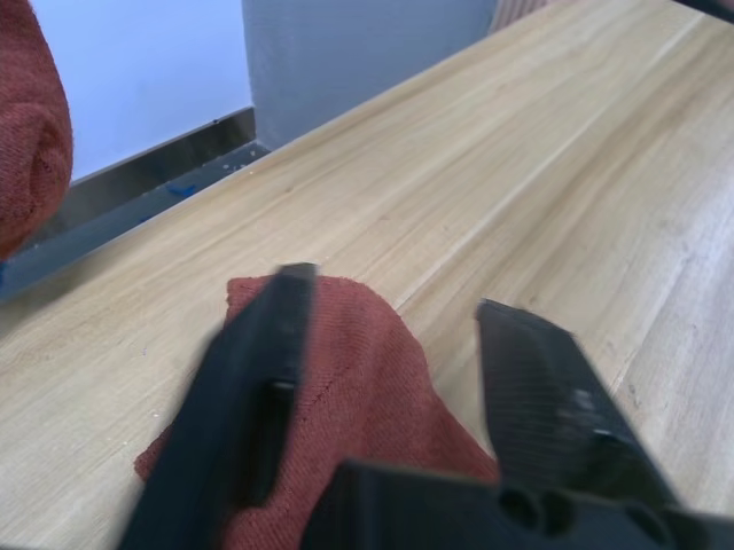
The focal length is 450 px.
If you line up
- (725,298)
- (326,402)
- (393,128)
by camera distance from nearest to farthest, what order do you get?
(326,402), (725,298), (393,128)

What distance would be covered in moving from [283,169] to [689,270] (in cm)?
19.9

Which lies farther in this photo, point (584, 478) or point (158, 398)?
point (158, 398)

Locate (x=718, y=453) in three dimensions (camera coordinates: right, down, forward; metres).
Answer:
(0.122, 0.062, 0.154)

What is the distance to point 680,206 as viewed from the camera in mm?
227

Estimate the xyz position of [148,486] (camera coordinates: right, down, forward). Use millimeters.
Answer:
(-26, 25, 54)

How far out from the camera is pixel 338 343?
125 millimetres

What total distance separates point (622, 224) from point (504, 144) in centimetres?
7.9

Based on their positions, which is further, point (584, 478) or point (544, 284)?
point (544, 284)

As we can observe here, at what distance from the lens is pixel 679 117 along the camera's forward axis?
275 millimetres

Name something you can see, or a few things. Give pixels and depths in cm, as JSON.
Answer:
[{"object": "sock", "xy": [354, 378], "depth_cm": 12.1}]

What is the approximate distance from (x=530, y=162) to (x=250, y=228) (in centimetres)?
15.8

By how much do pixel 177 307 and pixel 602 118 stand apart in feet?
0.86

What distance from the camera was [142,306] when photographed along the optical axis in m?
0.17

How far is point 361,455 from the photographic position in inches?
4.60

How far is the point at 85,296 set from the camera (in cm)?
17.2

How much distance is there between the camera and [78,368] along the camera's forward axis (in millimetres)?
153

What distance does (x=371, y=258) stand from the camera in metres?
0.20
